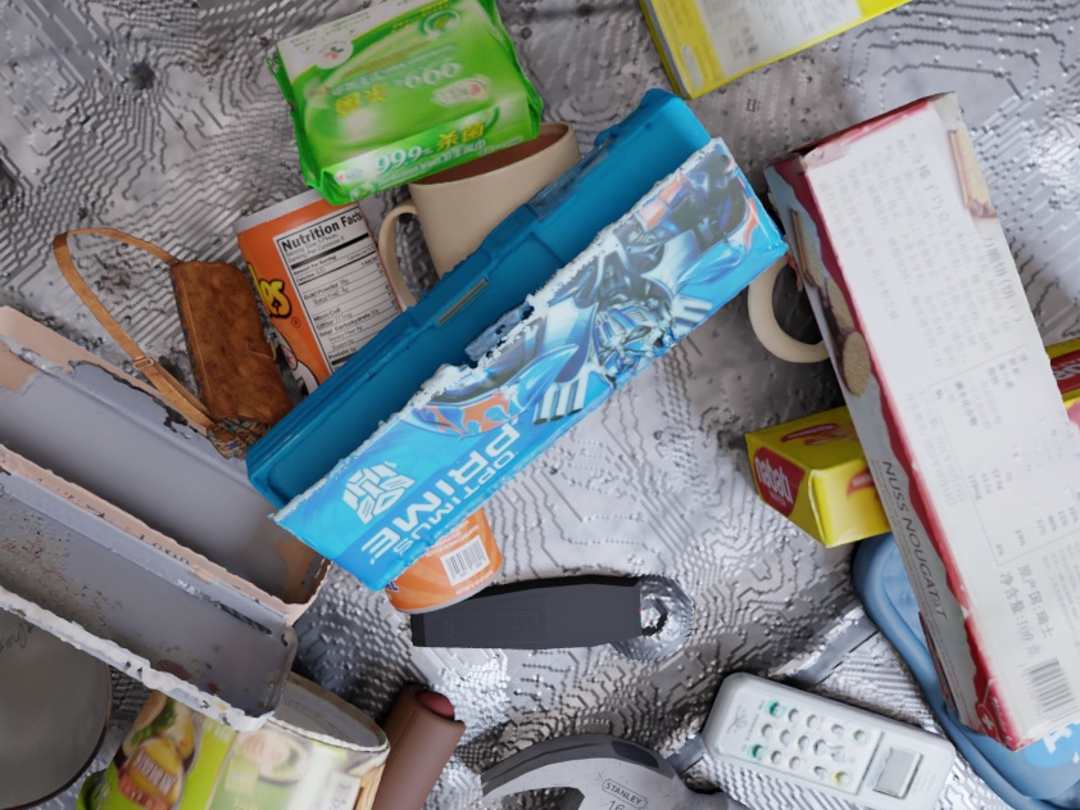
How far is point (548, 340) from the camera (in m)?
0.475
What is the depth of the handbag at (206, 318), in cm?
51.4
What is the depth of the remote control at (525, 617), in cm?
63.5
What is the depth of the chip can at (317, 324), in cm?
58.8
